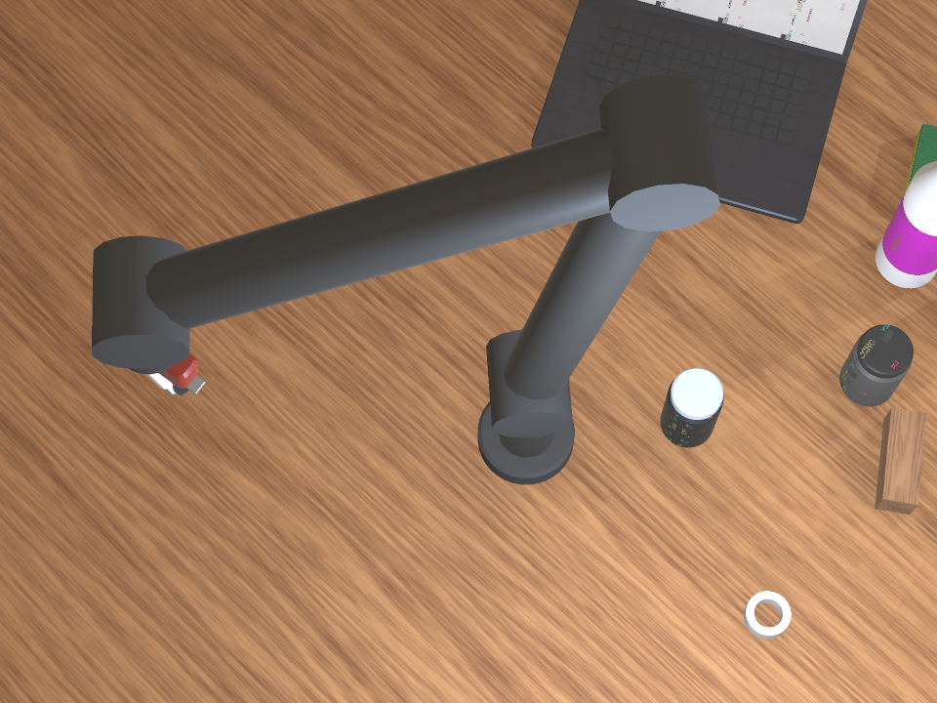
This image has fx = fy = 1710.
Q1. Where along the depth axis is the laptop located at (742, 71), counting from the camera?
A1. 7.0 ft

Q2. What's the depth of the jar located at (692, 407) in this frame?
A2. 6.2 ft

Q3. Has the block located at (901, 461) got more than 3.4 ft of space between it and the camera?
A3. yes

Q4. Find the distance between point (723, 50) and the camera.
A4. 7.1 ft

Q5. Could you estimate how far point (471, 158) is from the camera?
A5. 7.0 ft

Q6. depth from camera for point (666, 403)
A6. 6.3 ft

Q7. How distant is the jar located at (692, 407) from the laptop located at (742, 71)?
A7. 1.6 ft

